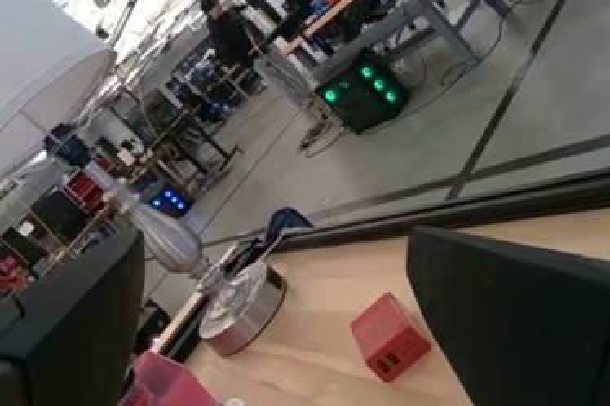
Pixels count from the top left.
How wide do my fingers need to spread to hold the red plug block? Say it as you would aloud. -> Two inches.
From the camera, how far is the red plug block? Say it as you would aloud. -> Fifteen inches.
